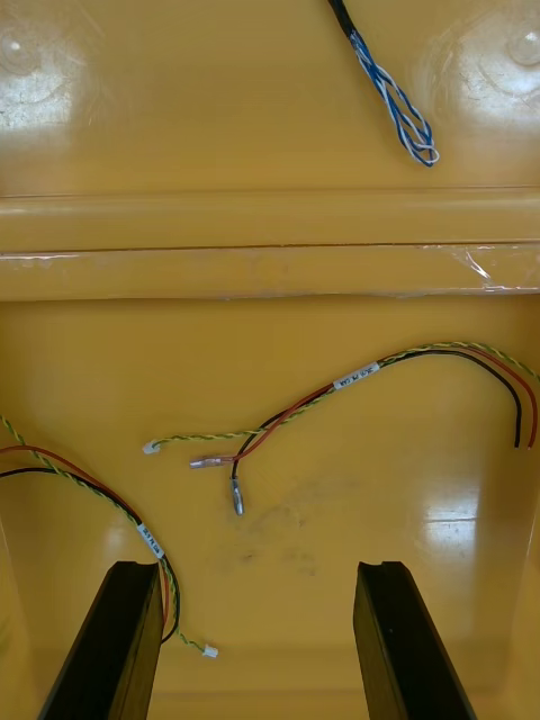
Which is the more faraway one, the spot at [286, 129] or the spot at [331, 230]?
=> spot at [286, 129]
So how far away from us is the spot at [65, 249] in this picture? Answer in cm. Number only.
=> 13.9
What's the range from the camera to the spot at [45, 633]? Answer in cm. Number only.
=> 26.9
From where this photo was taken, how far away is the spot at [324, 617]? Answer in cm. Number only.
=> 26.7
